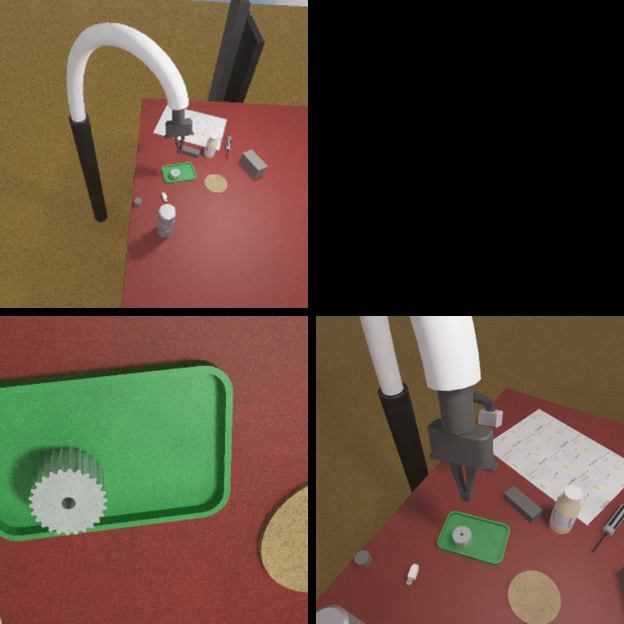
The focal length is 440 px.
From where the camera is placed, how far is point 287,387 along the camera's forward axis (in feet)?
0.722

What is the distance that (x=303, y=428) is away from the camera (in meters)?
0.233

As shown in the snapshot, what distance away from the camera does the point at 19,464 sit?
0.704 ft

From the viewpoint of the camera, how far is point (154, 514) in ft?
0.775

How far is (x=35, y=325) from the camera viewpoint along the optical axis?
0.188m

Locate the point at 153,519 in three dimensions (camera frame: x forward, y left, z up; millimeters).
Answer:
(233, 1, -27)

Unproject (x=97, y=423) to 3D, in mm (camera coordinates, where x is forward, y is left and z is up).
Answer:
(210, 27, 23)

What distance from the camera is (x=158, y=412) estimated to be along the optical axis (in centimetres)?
21.3

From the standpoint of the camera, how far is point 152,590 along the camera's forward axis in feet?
0.889

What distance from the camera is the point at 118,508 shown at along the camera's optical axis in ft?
0.772

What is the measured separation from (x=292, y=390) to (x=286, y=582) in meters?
0.124

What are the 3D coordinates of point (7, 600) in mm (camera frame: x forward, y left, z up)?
(258, 87, -78)

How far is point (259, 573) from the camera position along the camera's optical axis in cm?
27.7
